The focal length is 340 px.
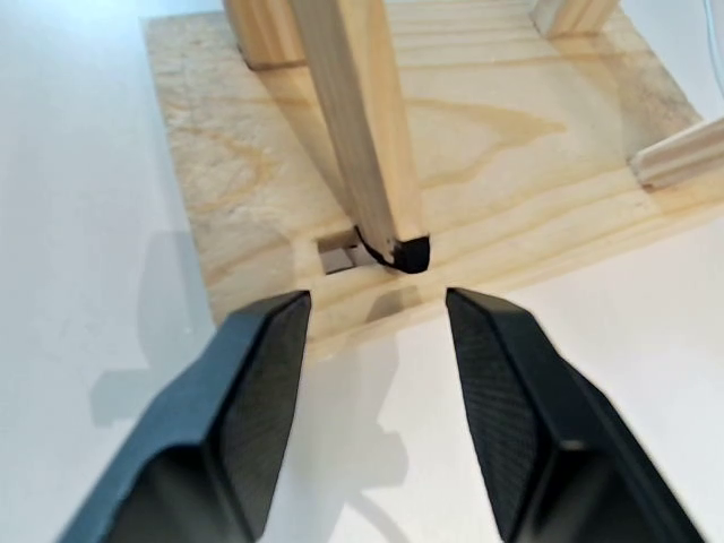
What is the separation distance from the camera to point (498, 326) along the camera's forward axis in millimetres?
70

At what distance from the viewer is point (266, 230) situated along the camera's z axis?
0.112 metres

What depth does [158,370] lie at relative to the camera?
0.111 metres

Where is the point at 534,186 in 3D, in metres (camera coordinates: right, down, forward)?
(0.066, -0.040, 0.136)

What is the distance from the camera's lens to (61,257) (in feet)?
0.383

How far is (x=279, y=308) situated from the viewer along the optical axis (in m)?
0.083

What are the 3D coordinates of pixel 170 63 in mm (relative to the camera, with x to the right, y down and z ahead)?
(-72, -82, 126)

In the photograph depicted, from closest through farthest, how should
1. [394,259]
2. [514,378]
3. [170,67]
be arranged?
[514,378]
[394,259]
[170,67]

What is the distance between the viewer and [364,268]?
11.5 cm

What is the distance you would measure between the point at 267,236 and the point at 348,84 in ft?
0.177

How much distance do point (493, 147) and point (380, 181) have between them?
3.06 inches

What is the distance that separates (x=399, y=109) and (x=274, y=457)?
82mm

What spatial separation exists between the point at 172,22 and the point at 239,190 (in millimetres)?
79

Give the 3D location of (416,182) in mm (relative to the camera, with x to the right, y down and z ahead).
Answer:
(12, -26, 87)

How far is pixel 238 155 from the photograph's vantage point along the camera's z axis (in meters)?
0.118

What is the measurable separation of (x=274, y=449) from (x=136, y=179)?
11.7cm

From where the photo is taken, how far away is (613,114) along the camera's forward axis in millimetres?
158

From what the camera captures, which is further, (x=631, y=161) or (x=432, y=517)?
(x=631, y=161)

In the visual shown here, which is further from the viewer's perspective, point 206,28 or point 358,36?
point 206,28

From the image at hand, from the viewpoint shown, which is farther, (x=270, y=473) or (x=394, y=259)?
(x=394, y=259)

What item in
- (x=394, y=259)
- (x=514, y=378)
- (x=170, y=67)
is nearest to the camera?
(x=514, y=378)

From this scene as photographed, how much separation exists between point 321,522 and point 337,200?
103mm

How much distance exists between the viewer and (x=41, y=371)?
0.342 ft
